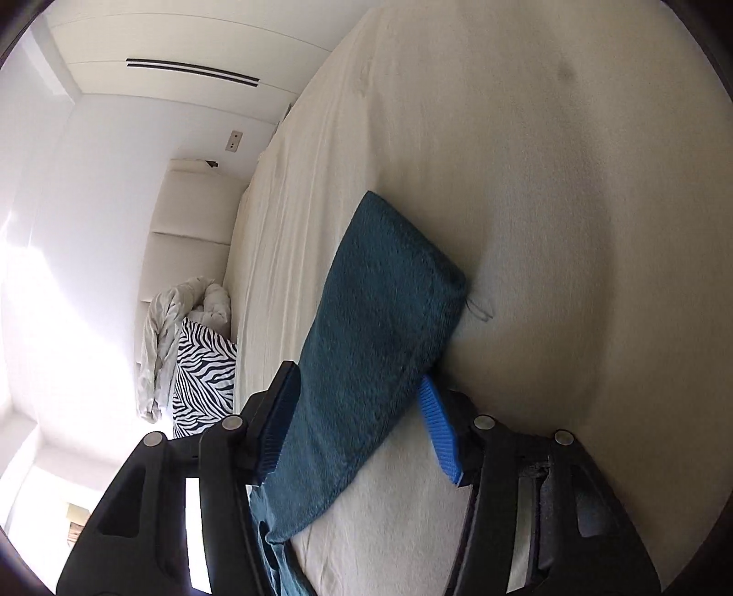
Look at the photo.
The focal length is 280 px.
how far the spot at pixel (558,452) from the spot at pixel (318,249)
[mm] No need to be exact. Reply in plain English.
It comes to 222 mm.

Say which is nearer to the lens: the spot at pixel (528,276) or the spot at pixel (167,306). Reply in plain English.
The spot at pixel (528,276) is the nearer one.

How far into the scene is the spot at pixel (558,452), counting from the camera? [mm] No need to be exact. Reply in plain English.
It's about 57 mm away.

Need depth of the spot at pixel (421,336) from the camera. [mm] No need to be exact. Reply in plain English.
That's 122 mm.

So how far away from us is the spot at pixel (318,249) in this picture? [mm] No need to be exact. Reply in plain English.
About 240 mm from the camera.

The spot at pixel (558,250) or the spot at pixel (243,168): which one is nearer the camera? Reply in plain English.
The spot at pixel (558,250).

So how far is the spot at pixel (421,336) from the spot at pixel (558,250)? [mm] No need to be exact. Reply in plain English.
Best guess: 69 mm.

